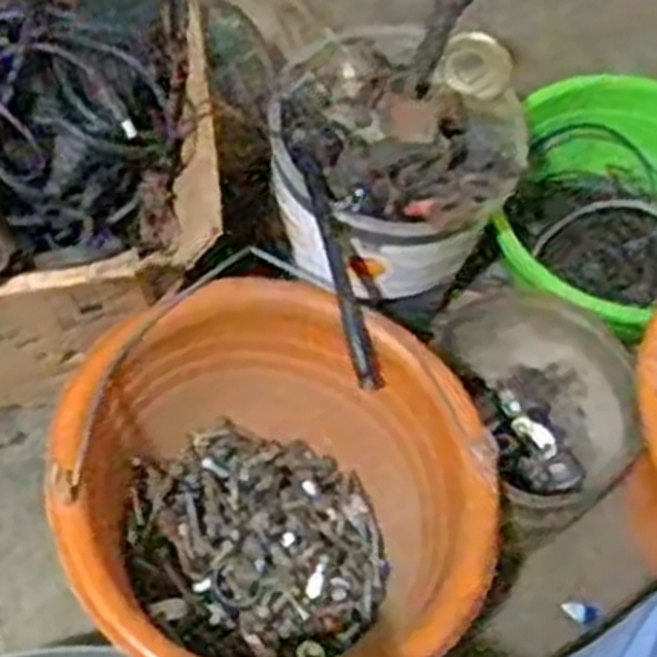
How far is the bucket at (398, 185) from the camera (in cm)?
78.8
